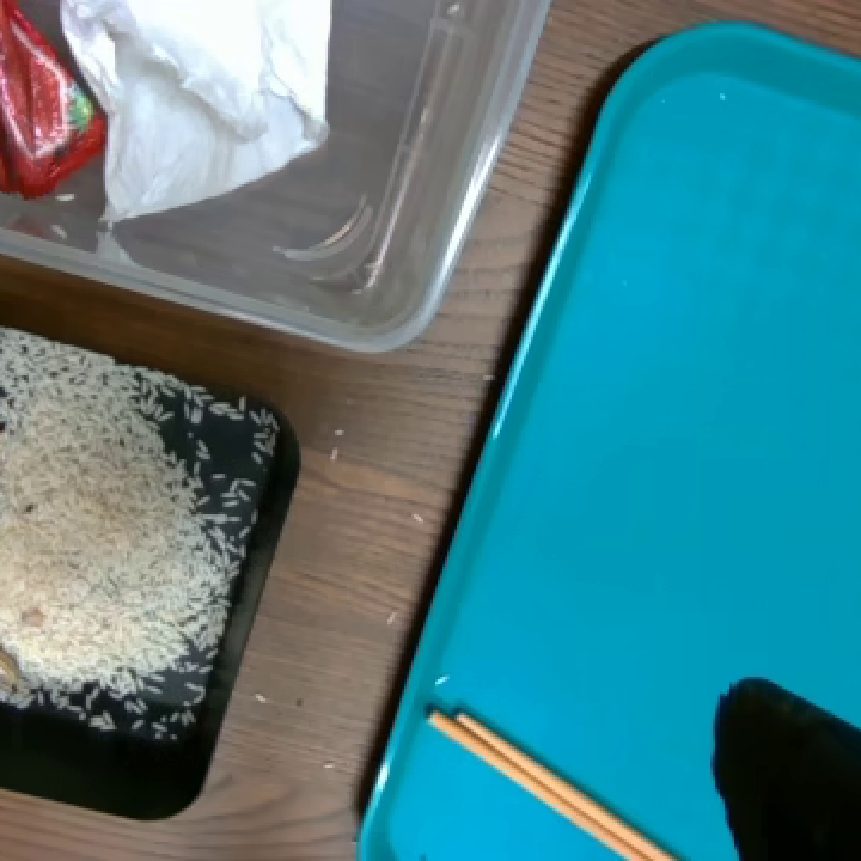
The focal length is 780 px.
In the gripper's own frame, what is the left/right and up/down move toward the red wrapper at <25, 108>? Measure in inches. Left 4.5in / up 2.2in
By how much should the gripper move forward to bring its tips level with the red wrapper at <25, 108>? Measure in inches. 8.8in
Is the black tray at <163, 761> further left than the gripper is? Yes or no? Yes
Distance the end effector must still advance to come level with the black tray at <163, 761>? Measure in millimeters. 180mm
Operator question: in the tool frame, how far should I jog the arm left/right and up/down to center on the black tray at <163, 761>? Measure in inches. Left 3.3in / down 8.6in
